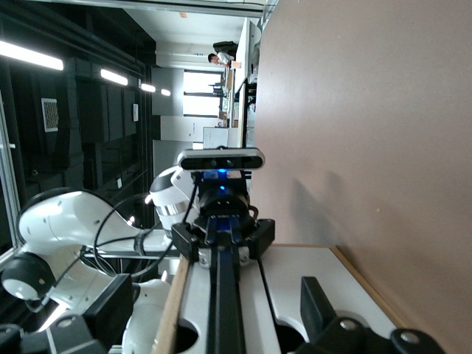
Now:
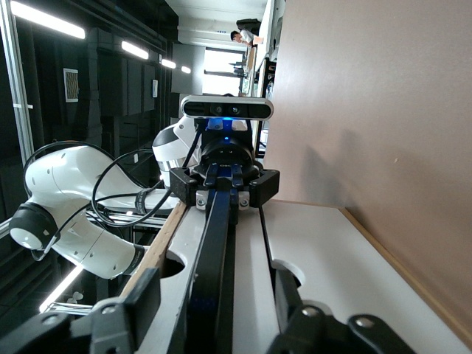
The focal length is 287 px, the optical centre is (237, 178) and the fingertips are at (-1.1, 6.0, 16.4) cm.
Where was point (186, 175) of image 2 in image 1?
[187, 233]
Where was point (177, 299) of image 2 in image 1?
out of view
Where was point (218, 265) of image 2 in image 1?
[236, 343]
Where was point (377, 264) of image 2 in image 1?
[371, 311]
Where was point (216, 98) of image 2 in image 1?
[210, 152]
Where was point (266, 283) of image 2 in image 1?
[274, 344]
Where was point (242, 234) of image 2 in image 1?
[245, 290]
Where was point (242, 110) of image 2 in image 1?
[235, 163]
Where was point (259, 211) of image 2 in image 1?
[258, 261]
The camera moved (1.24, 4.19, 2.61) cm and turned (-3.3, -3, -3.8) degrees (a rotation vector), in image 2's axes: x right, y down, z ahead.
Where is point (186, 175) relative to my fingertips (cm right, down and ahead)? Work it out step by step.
Match in image 1: (187, 233)
Lens distortion: small
Corrected for the turn = (187, 233) rotated by (3.3, 3, 3.8) degrees = (200, 213)
Shift in y = 213 - 175 = 38 px
Pixels from centre = 213 - 178 = 35 px
Depth = (focal length · move down - pixels from centre · move ahead) / shift = (287 · 4.19 - 35 · 2.61) / 38 = (1202.53 - 91.35) / 38 = 1111.18 / 38 = 29.2 cm
Right of the camera ≈ -5.3 cm
Down from the camera ≈ -0.2 cm
From the fingertips = (right, down, depth) - fingertips = (-5.3, -0.2, 29.2) - (-1.1, 6.0, 16.4) = (-4.2, -6.2, 12.8) cm
Between the fingers? no
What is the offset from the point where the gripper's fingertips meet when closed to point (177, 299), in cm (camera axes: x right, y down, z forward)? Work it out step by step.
Match in image 1: out of view, so can't triangulate
Depth ≈ 16.1 cm
Right of the camera = (x - centre x) · depth / focal length = (177 - 237) · 16.1 / 287 = -3.4 cm
Down from the camera = (y - centre y) · depth / focal length = (299 - 178) · 16.1 / 287 = 6.8 cm
From the fingertips = (right, down, depth) - fingertips = (-3.4, 6.8, 16.1) - (-1.1, 6.0, 16.4) = (-2.3, 0.8, -0.3) cm
Between the fingers? maybe
